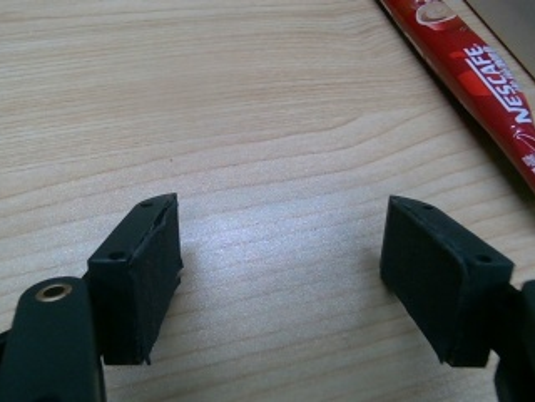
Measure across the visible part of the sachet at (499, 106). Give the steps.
True size ≈ 1.7 cm
Opposite edges: (480, 123), (518, 90)
Apparent size = √((518 − 480)² + (123 − 90)²) = 50 px
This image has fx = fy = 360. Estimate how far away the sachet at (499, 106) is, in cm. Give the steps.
Depth = focal length × true size / apparent size = 360 × 1.7 / 50 = 12.2 cm
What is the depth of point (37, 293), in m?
0.064
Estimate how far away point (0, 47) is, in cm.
15.6
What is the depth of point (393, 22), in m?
0.167
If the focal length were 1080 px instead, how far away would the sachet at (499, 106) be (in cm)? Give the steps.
Depth = focal length × true size / apparent size = 1080 × 1.7 / 50 = 36.7 cm
